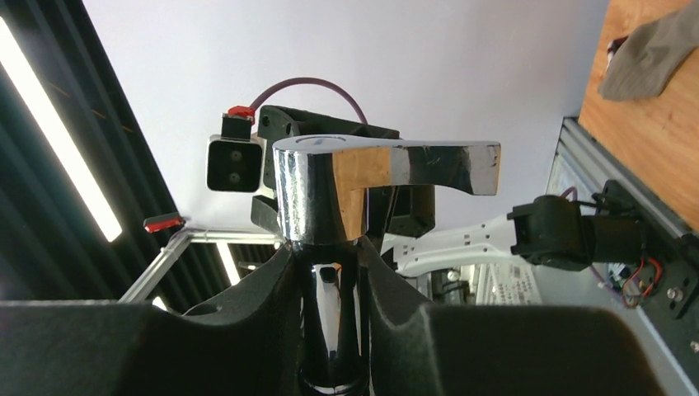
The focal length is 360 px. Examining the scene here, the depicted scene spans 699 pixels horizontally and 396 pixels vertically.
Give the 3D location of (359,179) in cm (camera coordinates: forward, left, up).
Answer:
(9.8, -0.4, 0.5)

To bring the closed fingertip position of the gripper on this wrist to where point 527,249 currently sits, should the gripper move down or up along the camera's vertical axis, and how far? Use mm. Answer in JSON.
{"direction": "down", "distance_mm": 47}

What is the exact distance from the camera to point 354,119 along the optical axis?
73.6cm

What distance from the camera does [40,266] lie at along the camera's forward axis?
167.5 centimetres

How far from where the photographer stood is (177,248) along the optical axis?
93.7cm

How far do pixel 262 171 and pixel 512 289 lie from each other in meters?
0.727

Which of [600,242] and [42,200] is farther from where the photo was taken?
[42,200]

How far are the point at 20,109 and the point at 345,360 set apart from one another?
2.124 metres

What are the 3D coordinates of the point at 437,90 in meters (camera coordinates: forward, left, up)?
(0.678, -0.175, 0.202)

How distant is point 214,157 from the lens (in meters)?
0.271

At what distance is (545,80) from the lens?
638 millimetres

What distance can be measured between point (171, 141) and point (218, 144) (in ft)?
2.166

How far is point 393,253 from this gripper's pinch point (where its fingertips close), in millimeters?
431

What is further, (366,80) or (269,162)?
(366,80)

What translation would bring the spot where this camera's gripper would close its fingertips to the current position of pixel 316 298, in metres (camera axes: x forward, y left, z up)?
(-0.043, 0.003, -0.011)

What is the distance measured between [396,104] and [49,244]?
1.896m

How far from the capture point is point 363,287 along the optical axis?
10.6cm

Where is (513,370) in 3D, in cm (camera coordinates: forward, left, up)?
(3.0, -1.4, -1.5)

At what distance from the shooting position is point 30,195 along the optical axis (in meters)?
1.628

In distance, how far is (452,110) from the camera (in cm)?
69.6

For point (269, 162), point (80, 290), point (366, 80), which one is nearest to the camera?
point (269, 162)

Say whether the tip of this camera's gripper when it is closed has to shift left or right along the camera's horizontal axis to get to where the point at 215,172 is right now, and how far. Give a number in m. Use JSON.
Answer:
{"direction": "left", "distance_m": 0.095}

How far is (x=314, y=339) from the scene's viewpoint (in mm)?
107

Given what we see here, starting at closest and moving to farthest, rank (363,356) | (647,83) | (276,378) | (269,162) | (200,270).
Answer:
(276,378) → (363,356) → (269,162) → (647,83) → (200,270)

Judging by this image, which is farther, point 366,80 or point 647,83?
point 366,80

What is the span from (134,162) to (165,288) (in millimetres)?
942

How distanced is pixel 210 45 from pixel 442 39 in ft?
1.457
